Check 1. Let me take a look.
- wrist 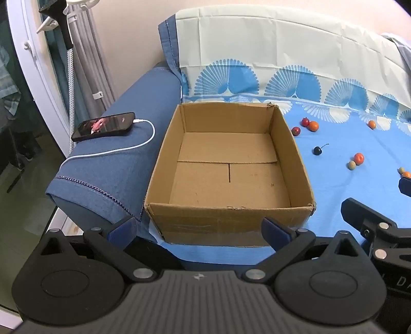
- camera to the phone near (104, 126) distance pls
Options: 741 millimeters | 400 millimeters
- 400 millimeters
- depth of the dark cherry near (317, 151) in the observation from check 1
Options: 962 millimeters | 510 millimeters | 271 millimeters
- 510 millimeters
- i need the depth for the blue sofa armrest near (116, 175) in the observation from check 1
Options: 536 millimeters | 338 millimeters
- 338 millimeters
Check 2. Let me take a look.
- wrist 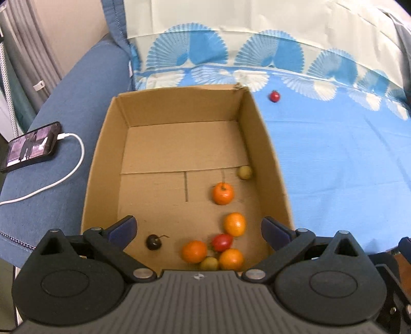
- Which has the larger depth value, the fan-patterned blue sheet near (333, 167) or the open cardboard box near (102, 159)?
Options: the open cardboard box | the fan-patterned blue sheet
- the fan-patterned blue sheet
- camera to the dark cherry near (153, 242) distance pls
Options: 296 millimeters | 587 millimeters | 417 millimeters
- 296 millimeters
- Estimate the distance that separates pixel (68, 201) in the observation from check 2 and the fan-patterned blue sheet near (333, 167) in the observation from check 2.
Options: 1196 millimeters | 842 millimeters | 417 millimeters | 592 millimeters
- 592 millimeters
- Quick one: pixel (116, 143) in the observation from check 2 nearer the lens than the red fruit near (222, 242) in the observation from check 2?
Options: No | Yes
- No
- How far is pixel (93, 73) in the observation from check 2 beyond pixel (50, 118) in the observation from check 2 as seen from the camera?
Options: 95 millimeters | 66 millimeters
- 95 millimeters
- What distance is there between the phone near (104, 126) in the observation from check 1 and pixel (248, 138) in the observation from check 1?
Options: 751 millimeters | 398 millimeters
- 398 millimeters
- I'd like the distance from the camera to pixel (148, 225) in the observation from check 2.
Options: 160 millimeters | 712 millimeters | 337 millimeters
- 337 millimeters
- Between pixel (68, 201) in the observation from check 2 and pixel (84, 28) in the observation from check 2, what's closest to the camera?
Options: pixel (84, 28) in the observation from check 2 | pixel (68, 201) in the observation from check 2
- pixel (68, 201) in the observation from check 2
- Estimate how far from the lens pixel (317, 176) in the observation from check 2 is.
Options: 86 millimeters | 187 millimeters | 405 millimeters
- 405 millimeters
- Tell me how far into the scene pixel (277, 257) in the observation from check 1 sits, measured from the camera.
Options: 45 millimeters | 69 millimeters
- 69 millimeters
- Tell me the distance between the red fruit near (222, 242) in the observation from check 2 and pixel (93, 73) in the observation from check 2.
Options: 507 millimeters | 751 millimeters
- 507 millimeters
